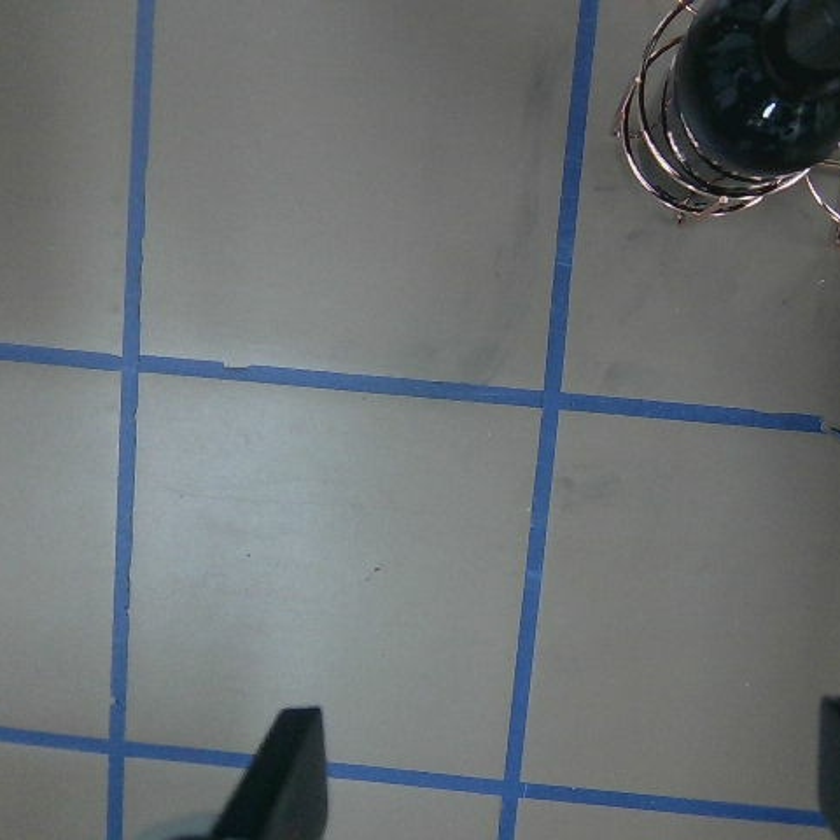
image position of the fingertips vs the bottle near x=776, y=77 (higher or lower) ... lower
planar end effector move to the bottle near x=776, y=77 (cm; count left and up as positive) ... (-7.6, +16.1)
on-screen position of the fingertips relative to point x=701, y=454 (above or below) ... below
